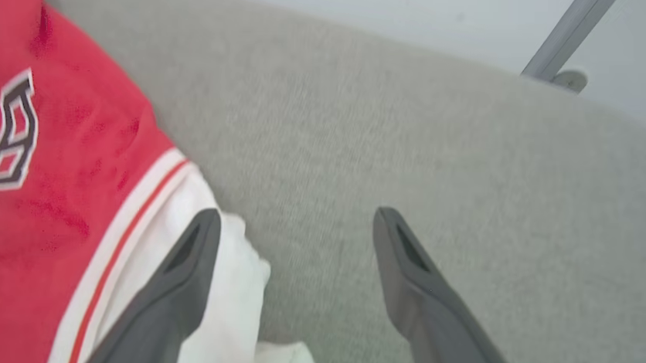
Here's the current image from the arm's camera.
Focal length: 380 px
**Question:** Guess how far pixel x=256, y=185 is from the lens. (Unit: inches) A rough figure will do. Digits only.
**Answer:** 9

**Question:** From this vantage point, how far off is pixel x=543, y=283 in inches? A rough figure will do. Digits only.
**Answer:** 9

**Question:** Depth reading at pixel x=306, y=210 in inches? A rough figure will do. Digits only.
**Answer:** 9

